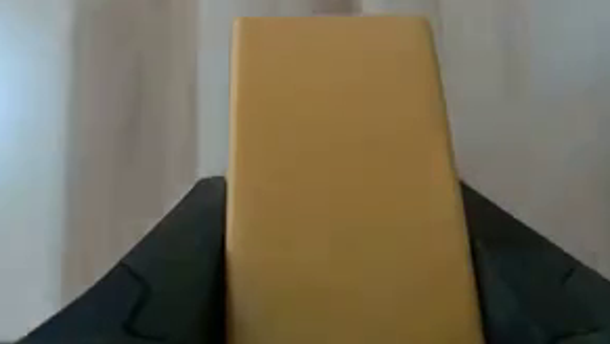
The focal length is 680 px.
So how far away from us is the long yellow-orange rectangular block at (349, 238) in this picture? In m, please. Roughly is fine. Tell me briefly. The distance between the lens and the long yellow-orange rectangular block at (349, 238) is 0.08m.
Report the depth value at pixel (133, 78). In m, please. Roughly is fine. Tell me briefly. The depth of pixel (133, 78) is 0.17m.
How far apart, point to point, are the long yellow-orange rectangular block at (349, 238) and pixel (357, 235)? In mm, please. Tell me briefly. The long yellow-orange rectangular block at (349, 238) and pixel (357, 235) sit about 1mm from each other.
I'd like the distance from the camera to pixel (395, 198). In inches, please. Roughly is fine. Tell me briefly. Seen from the camera, pixel (395, 198) lies at a depth of 3in.
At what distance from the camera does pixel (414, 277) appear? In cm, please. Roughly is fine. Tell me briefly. In this image, the depth of pixel (414, 277) is roughly 8cm.
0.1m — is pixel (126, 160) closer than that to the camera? No.
